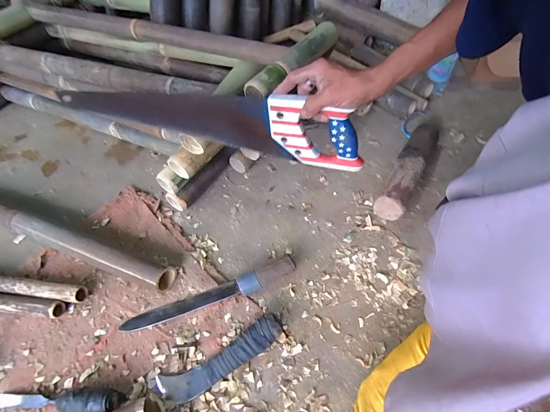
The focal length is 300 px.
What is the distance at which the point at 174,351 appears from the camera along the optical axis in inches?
19.57

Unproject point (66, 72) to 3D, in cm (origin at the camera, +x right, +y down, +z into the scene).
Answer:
(-47.5, -30.7, 72.4)

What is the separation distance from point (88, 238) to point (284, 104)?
0.467 metres

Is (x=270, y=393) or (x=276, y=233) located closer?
(x=270, y=393)

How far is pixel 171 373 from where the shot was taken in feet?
1.588

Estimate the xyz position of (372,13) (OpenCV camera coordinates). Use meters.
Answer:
(0.289, -0.566, 0.863)

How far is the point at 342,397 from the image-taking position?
449 millimetres

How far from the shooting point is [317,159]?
475mm

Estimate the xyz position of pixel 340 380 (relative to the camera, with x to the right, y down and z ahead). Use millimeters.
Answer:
(105, 274, 461)

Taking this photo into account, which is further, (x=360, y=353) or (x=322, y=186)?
(x=322, y=186)

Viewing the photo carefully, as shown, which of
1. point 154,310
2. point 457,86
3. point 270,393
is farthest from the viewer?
point 457,86

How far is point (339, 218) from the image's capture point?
0.625 meters

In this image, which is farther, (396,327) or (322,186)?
(322,186)

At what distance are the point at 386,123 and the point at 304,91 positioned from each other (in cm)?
40.6

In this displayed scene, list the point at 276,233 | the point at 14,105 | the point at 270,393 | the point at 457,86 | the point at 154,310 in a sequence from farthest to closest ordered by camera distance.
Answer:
the point at 14,105, the point at 457,86, the point at 276,233, the point at 154,310, the point at 270,393

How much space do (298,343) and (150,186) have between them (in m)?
0.501

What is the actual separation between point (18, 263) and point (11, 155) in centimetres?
38.0

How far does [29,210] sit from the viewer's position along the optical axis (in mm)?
691

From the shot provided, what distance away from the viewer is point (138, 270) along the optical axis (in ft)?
1.788

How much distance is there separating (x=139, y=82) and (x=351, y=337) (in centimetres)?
66.1

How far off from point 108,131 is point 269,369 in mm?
732

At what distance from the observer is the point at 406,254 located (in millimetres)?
557

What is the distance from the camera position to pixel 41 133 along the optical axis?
2.996ft
